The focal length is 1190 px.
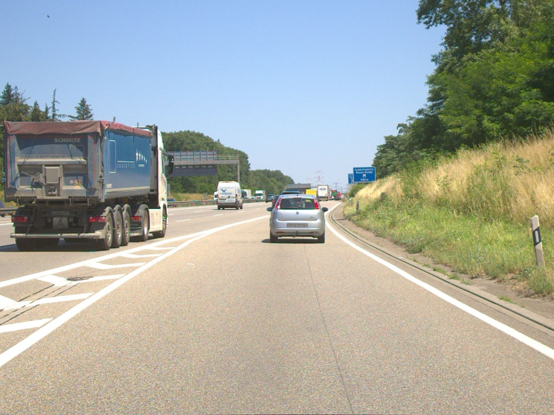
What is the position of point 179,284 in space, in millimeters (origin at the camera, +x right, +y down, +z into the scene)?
(-1476, 1166, 18028)

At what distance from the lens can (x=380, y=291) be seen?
55.7ft

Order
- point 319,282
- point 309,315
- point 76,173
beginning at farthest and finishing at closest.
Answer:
point 76,173 > point 319,282 > point 309,315

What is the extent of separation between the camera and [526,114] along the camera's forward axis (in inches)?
1856

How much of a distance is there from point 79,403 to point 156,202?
28571mm

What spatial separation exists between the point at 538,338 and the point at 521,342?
0.41 meters

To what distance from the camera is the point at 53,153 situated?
28.9m

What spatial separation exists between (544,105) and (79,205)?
69.2 feet

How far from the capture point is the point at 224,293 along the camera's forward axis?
54.6 ft

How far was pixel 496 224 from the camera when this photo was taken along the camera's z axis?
26423 millimetres

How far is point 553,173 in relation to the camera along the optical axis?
86.9ft

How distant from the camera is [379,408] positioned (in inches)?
320

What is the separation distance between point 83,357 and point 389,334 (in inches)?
129

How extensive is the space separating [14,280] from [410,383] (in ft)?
35.2

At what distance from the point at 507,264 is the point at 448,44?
44.4 metres

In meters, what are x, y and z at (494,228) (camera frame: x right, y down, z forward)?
(4.83, 0.46, 26.23)

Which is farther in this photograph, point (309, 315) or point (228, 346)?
point (309, 315)

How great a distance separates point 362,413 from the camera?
7812 mm

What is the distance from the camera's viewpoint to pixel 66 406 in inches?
322

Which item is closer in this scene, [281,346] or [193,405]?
[193,405]

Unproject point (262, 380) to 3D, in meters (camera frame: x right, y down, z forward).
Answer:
(-0.12, 1.36, 9.40)

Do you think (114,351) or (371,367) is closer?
(371,367)

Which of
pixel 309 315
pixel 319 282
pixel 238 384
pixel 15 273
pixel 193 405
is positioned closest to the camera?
pixel 193 405
